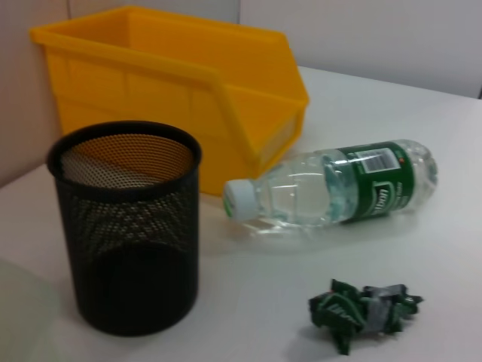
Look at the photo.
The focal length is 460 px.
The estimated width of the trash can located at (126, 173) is 0.074 metres.
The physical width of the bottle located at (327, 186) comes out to 0.058 metres.
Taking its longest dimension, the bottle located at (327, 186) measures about 0.181 metres.
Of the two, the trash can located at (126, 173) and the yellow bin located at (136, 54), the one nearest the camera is the trash can.
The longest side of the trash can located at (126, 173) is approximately 0.130 metres.
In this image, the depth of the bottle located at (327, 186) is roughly 0.355 metres.
